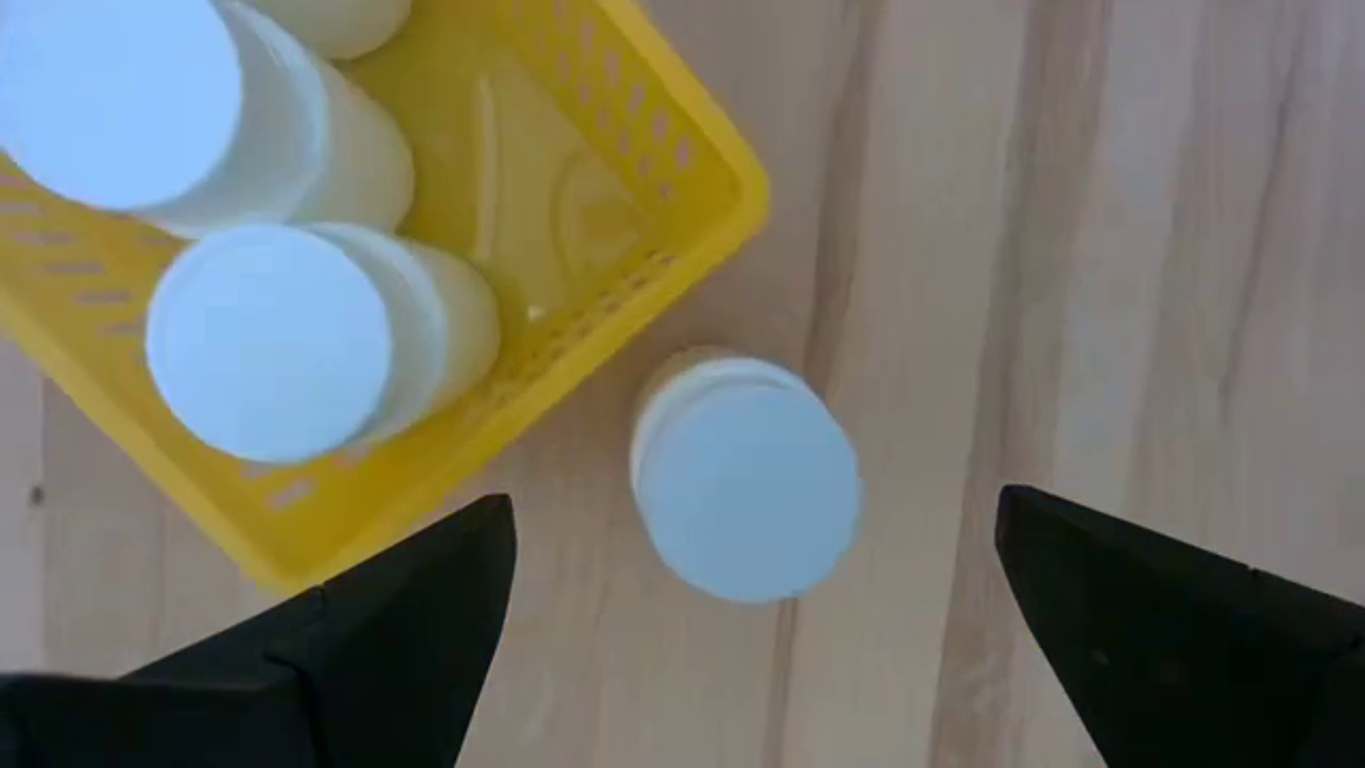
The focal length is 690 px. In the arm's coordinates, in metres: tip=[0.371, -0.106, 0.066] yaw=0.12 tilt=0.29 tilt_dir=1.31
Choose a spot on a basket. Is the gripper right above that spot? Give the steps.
Basket: at (623, 197)
Spot straight below the gripper: (749, 508)
Error right in the image ≈ -0.019 m
Error up in the image ≈ 0.064 m
Image right, in the arm's axes = (cos(yaw), sin(yaw)) = (cos(0.12), sin(0.12)) = (0.993, 0.120)
Image up, in the arm's axes = (-sin(yaw), cos(yaw)) = (-0.120, 0.993)
Move = error right * image right + error up * image up = -0.019 * (0.993, 0.120) + 0.064 * (-0.120, 0.993) = (-0.027, 0.061) m
Goal = tip + move = (0.371, -0.106) + (-0.027, 0.061) = (0.344, -0.045) m
Distance to move = sqrt((-0.027)^2 + 0.061^2) = 0.067 m
Lined up (within 0.02 m)? 0.067 >= 0.02, so no
